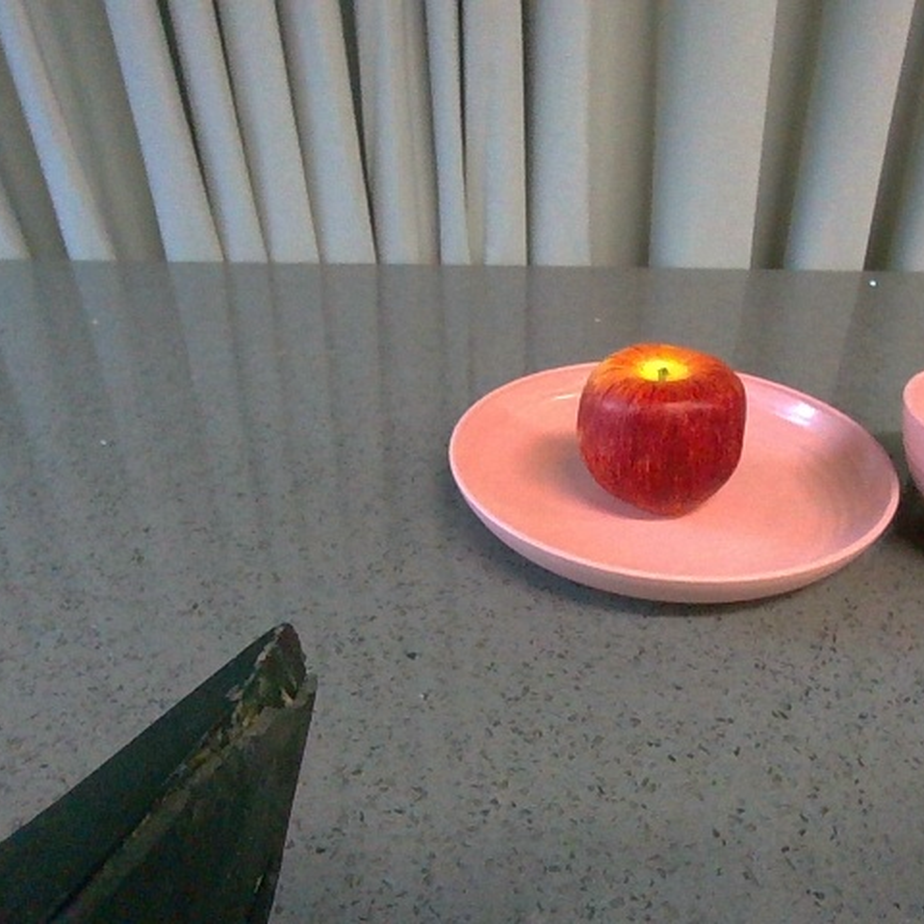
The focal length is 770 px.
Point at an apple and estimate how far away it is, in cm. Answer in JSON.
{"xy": [663, 409], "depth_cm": 29.9}
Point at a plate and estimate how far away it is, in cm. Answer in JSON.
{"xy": [811, 491], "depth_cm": 35.1}
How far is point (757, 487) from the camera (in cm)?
35.9
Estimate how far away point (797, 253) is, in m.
0.73
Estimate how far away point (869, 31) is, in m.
0.61
